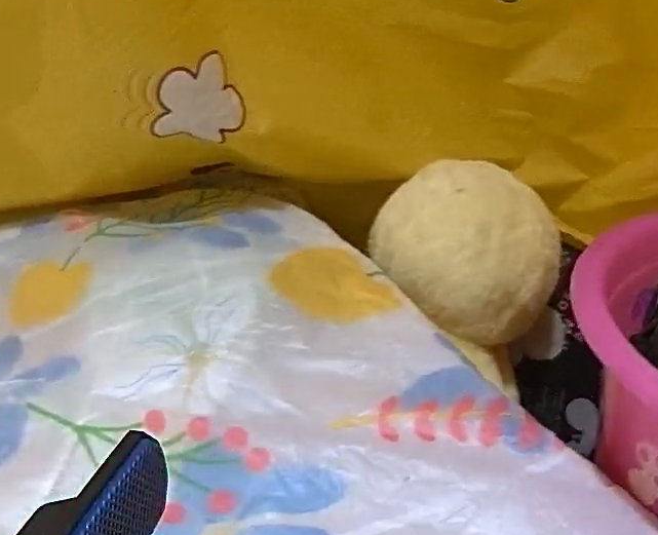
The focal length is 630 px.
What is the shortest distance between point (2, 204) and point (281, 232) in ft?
0.68

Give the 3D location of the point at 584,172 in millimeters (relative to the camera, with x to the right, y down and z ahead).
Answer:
(246, -94, 566)

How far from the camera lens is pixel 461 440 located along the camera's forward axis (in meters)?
0.27

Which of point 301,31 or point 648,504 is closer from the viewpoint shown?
point 648,504

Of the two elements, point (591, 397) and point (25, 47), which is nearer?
point (25, 47)

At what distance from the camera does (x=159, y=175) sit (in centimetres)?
43.2

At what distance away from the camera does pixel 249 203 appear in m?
0.46

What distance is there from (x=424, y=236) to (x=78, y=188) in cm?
24.4

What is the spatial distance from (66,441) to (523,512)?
212 mm

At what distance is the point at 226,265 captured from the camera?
1.238 ft

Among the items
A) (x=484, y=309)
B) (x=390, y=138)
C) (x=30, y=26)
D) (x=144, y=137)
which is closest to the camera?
(x=30, y=26)

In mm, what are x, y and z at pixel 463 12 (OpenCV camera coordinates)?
(108, -215, 487)

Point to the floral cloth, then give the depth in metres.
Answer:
[182,431], 0.278 metres

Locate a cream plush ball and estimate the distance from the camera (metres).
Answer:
(466, 252), 0.406 metres

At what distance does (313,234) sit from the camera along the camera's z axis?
425 millimetres

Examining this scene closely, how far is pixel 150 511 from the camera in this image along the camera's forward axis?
0.350 feet

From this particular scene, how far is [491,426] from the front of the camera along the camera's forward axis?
0.913ft

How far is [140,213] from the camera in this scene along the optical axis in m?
0.44

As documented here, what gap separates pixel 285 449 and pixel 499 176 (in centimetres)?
26.6
